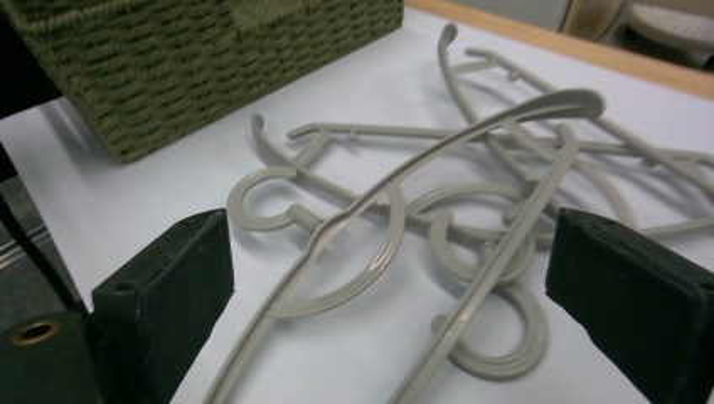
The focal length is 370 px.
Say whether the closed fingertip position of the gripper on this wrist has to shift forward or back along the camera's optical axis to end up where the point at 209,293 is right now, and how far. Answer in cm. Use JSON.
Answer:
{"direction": "back", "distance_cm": 2.9}

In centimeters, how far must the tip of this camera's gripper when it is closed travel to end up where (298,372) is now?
13.4

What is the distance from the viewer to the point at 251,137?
347mm

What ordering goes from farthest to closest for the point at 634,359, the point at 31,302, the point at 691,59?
1. the point at 691,59
2. the point at 31,302
3. the point at 634,359

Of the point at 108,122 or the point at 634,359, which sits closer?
the point at 634,359

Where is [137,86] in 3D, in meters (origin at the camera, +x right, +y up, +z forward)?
(-0.181, 0.095, 0.301)

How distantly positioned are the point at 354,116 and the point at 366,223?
0.432 ft

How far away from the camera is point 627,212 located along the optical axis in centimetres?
25.1

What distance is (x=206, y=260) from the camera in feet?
0.27

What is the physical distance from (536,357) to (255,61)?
34.0cm

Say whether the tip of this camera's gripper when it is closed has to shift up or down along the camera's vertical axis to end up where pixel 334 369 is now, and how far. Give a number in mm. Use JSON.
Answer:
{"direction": "down", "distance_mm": 87}

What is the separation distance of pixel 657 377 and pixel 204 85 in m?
0.36

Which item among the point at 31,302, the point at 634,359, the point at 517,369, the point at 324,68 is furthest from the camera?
the point at 31,302

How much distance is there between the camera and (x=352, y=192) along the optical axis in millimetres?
290

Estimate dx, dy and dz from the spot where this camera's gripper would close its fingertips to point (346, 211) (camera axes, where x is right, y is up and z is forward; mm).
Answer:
(-16, 0, 153)

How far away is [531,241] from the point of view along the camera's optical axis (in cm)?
22.9

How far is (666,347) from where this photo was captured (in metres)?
0.06

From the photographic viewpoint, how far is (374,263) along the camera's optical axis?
0.23 meters

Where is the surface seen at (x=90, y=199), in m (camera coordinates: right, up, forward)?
(-0.223, 0.002, 0.304)

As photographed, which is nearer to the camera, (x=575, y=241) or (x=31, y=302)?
(x=575, y=241)

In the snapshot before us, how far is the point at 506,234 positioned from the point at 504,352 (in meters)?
0.07

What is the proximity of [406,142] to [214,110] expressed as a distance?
0.19 metres

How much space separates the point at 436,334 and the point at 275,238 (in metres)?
0.13

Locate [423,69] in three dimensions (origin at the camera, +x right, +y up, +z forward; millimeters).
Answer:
(75, 147, 406)

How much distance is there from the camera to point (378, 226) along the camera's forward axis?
0.27 metres

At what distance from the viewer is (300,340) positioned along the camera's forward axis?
0.708 feet

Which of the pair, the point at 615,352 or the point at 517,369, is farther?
the point at 517,369
